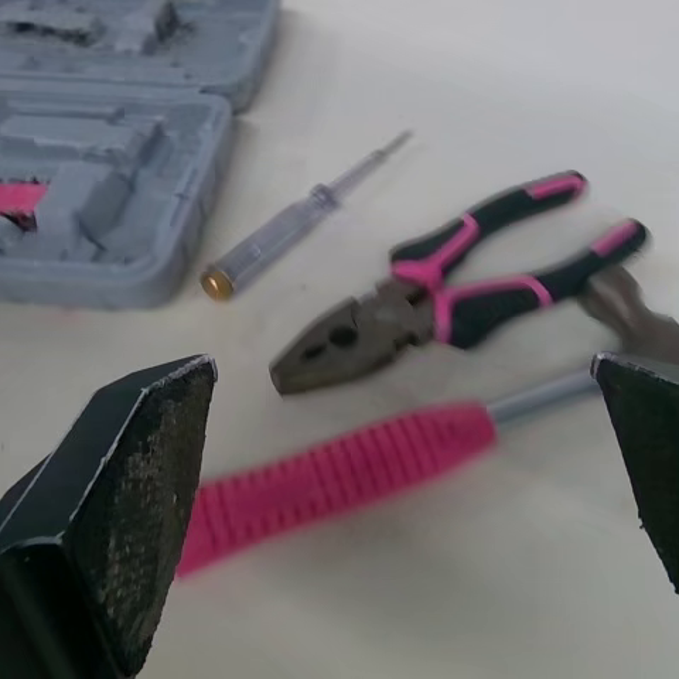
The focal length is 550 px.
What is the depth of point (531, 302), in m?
0.20
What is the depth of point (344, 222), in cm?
24.2
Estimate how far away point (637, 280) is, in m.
0.22
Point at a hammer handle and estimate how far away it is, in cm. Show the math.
Location: (338, 483)
Edges: (315, 446), (342, 514)
Apparent size = sqrt((342 - 315)^2 + (514 - 446)^2) = 73 px
True size ≈ 2.2 cm
Depth = focal length * true size / apparent size = 550 * 2.2 / 73 = 16.6 cm
